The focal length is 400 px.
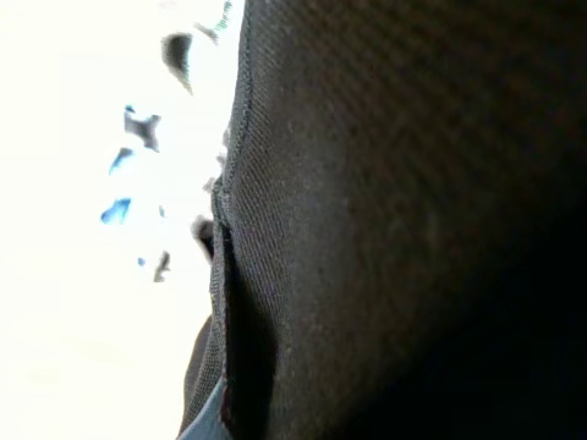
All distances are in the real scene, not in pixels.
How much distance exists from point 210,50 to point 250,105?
0.617ft

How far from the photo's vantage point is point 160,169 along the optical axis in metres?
0.297

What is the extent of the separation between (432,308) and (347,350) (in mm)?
17

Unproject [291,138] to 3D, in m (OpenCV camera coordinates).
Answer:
(0.000, -0.016, 0.080)

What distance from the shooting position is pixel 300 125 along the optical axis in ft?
0.252

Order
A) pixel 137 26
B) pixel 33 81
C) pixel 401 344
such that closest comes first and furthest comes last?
pixel 401 344 < pixel 137 26 < pixel 33 81

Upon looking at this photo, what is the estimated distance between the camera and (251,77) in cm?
9.6

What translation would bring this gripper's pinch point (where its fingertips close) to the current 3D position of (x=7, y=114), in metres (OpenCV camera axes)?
(-0.239, -0.123, 0.237)

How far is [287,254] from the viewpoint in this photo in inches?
3.12

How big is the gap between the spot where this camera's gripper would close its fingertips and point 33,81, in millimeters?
342

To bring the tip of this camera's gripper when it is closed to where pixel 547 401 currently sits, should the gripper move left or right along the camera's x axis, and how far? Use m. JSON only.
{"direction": "right", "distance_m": 0.030}

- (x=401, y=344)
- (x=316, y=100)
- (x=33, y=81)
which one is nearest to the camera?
(x=401, y=344)

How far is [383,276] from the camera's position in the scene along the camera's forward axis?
5.5 centimetres

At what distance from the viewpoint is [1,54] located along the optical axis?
1.026ft

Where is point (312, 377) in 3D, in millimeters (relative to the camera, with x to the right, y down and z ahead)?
(3, 26, 67)

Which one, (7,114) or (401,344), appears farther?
(7,114)

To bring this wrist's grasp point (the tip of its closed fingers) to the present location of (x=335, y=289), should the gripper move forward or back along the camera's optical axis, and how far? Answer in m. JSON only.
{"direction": "back", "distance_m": 0.031}

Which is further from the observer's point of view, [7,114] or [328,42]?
[7,114]

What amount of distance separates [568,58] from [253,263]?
0.071m

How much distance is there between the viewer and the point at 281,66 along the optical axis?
8.3 cm

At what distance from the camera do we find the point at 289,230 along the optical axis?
0.261 ft

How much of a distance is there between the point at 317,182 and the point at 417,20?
30 mm

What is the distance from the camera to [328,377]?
6.3 cm

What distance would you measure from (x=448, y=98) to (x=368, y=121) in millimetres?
14

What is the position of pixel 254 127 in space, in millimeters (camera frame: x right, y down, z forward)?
(-9, -22, 95)

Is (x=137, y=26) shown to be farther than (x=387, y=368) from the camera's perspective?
Yes
